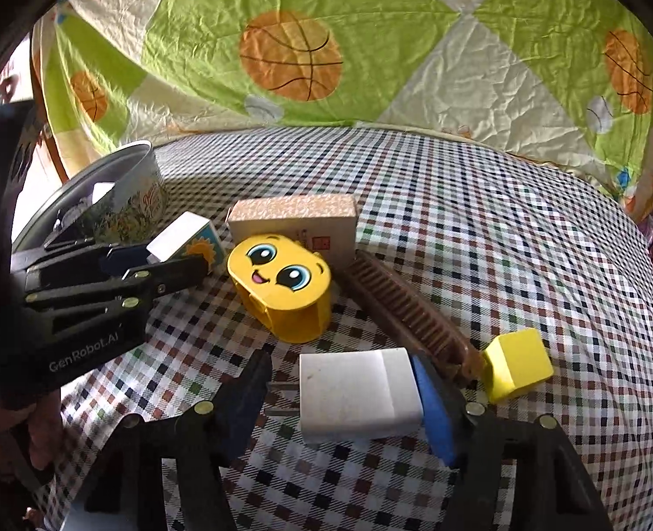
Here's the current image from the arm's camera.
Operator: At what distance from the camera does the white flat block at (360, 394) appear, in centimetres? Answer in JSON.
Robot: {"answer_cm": 9.1}
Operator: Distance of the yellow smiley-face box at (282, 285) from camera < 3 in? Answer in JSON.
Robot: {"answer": false}
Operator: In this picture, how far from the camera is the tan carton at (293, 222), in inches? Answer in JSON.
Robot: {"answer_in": 5.9}
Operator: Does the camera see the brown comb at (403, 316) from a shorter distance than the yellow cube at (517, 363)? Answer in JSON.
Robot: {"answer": false}
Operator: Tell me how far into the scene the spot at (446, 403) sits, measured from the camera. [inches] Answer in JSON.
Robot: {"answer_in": 2.8}
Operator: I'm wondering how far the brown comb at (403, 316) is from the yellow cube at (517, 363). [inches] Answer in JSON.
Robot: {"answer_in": 2.4}
